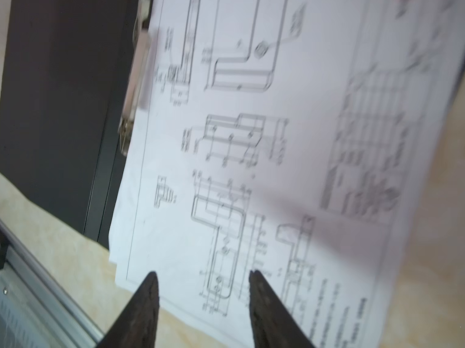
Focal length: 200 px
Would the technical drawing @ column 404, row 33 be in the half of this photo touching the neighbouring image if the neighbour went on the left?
No.
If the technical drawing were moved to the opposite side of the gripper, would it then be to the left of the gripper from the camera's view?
Yes.
